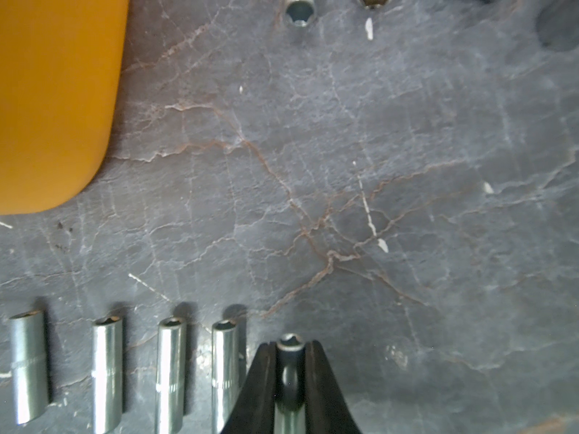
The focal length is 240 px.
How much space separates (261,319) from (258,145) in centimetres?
7.5

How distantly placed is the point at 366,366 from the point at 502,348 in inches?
2.22

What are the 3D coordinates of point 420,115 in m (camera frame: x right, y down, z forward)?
(0.057, -0.041, 0.106)

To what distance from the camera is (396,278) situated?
10.7 centimetres

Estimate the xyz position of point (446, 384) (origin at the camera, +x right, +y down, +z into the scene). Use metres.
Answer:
(0.067, 0.067, 0.105)

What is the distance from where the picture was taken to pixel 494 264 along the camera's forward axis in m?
0.103

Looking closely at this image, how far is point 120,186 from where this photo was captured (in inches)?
4.74

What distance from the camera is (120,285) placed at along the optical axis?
0.120 metres

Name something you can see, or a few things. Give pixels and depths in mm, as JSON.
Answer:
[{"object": "long steel socket", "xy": [288, 379], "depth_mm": 82}, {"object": "storage box", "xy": [23, 105], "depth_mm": 75}]

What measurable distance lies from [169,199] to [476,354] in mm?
152

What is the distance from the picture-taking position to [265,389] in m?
0.069

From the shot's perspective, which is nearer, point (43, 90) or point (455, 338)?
point (43, 90)

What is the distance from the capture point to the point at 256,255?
0.113 meters

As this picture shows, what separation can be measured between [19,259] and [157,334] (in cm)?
8.4

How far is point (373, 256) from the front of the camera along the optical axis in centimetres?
10.8

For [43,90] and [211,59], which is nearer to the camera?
[43,90]

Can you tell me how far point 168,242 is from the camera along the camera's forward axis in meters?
0.118
